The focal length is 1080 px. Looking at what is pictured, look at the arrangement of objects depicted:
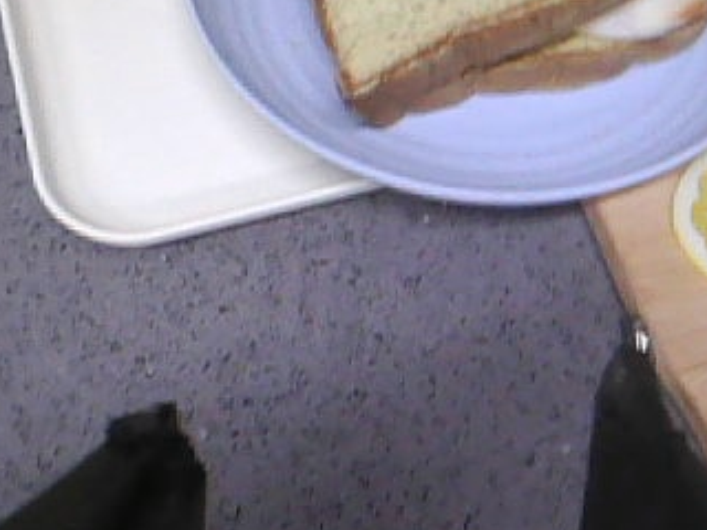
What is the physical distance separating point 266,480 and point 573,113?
6.52 inches

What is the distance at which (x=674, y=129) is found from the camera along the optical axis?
37.0 centimetres

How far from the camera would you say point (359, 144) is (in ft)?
1.215

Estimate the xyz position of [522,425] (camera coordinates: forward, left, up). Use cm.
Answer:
(35.3, -5.5, -5.2)

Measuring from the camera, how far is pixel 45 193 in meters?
0.368

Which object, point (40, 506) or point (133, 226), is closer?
point (40, 506)

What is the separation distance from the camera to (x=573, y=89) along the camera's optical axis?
0.386 m

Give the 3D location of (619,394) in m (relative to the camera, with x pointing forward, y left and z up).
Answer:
(0.121, -0.030, -0.015)

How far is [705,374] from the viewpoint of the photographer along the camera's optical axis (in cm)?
34.8

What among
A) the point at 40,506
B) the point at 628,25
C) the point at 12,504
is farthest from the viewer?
the point at 628,25

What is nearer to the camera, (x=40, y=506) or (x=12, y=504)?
(x=40, y=506)

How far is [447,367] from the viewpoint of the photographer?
0.361m

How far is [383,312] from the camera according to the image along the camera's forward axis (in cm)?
36.8

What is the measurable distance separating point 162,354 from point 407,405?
82 millimetres

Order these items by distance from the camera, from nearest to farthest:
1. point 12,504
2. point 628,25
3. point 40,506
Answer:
point 40,506
point 12,504
point 628,25

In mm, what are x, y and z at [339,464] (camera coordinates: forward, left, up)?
(348, 4, -64)

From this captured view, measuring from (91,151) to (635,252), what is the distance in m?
0.194

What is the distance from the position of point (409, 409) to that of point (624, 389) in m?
0.236

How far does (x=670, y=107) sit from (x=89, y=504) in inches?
12.67

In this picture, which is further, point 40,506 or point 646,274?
point 646,274

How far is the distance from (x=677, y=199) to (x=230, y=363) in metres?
0.162

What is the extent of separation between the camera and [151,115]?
397mm

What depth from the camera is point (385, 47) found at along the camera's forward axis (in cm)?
34.7
